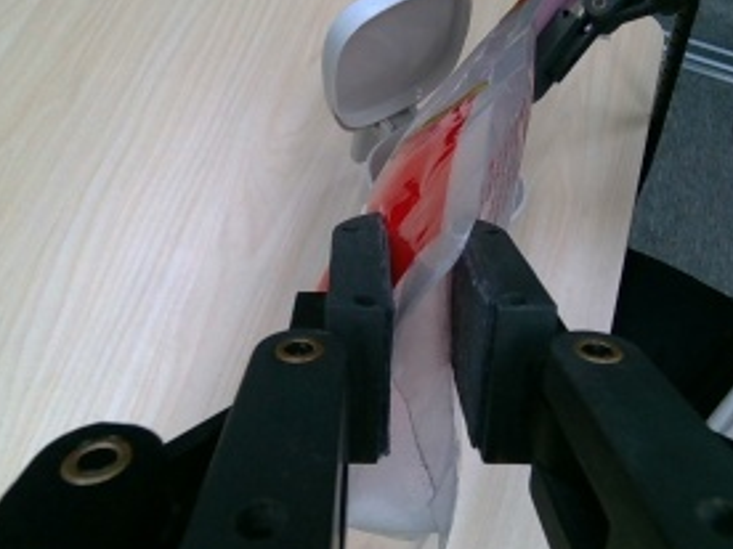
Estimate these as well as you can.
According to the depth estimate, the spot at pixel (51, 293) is 0.374 metres from the camera.
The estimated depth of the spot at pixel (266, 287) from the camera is 0.379 metres.
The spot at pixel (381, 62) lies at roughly 0.263 metres from the camera.
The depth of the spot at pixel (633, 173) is 0.414 metres.
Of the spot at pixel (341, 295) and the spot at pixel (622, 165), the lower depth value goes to the spot at pixel (341, 295).
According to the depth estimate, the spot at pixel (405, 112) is 0.300 metres from the camera.
